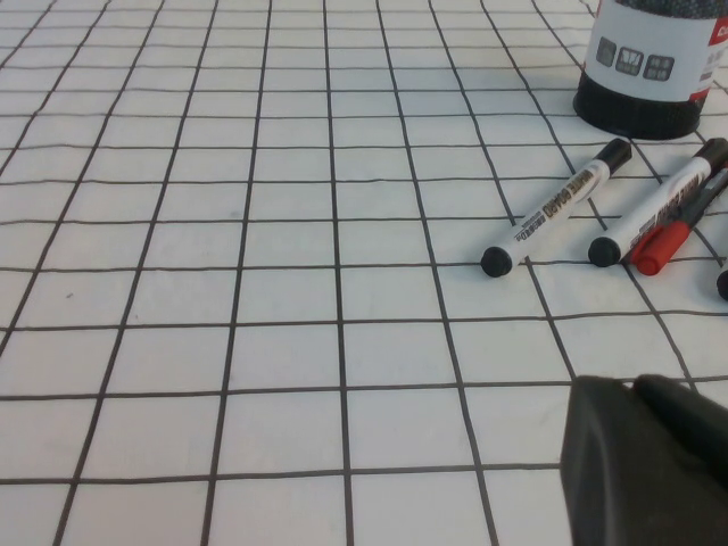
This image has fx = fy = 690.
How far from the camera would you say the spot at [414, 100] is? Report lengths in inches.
It's 19 inches away.
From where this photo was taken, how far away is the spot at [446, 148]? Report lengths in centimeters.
The depth is 44 centimeters.
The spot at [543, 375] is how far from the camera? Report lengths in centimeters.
29 centimeters from the camera.
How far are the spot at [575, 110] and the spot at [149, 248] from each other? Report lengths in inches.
Estimated: 12 inches.
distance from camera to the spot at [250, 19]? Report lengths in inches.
Maybe 24 inches.
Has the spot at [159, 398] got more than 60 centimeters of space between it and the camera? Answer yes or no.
no
